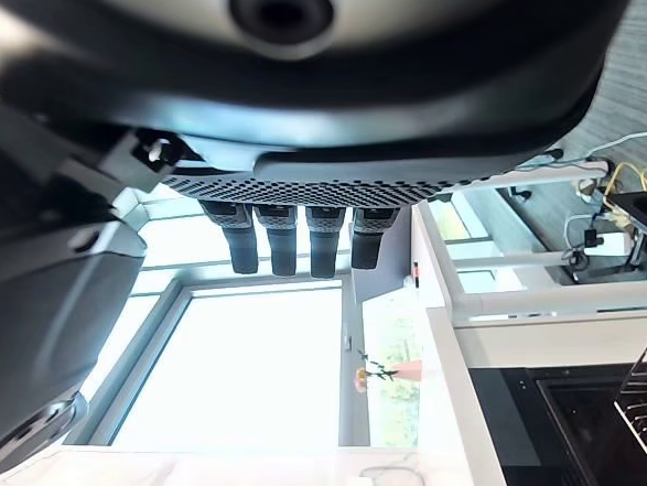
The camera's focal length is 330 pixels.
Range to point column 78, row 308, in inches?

2.5 inches

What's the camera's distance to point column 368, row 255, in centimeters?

18.5 centimeters

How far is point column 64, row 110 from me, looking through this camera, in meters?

0.048 meters

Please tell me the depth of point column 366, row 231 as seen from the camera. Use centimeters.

17.0 centimeters

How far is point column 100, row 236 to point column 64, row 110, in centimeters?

2.4 centimeters

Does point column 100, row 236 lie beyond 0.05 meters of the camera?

yes

